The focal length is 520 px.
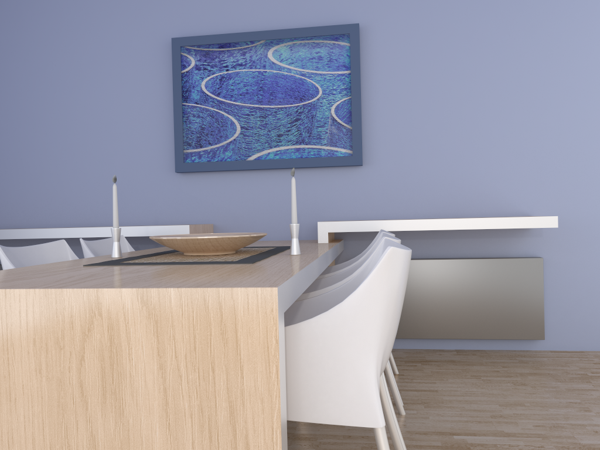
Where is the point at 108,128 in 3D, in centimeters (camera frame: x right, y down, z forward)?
(-134, -68, 364)

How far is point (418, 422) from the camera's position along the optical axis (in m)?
2.16

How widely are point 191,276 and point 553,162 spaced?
268 centimetres

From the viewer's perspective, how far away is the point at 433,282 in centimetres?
326

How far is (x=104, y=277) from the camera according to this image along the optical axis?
1.39 meters

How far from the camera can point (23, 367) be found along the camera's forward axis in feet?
3.89

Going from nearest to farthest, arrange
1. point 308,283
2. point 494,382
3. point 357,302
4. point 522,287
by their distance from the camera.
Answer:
point 357,302 < point 308,283 < point 494,382 < point 522,287

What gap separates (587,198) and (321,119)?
1713 mm

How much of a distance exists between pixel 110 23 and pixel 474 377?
3268 mm

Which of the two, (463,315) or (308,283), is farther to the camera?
(463,315)

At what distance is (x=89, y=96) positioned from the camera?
12.0 feet

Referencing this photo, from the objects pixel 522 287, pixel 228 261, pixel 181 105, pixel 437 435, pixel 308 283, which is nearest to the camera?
pixel 308 283

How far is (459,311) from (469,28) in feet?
5.84

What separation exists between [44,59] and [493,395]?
359 centimetres

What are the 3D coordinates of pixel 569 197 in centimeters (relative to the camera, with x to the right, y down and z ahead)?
(167, -17, 321)

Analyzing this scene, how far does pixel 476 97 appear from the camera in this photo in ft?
10.8

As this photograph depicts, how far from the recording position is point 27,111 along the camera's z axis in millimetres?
3719

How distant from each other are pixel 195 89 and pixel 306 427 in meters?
2.30

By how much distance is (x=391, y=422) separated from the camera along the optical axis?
1.65m

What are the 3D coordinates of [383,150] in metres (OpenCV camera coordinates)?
(0.54, -0.48, 3.37)

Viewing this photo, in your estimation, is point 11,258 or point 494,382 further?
point 494,382

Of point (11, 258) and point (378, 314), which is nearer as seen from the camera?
point (378, 314)

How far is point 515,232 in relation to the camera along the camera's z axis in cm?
326
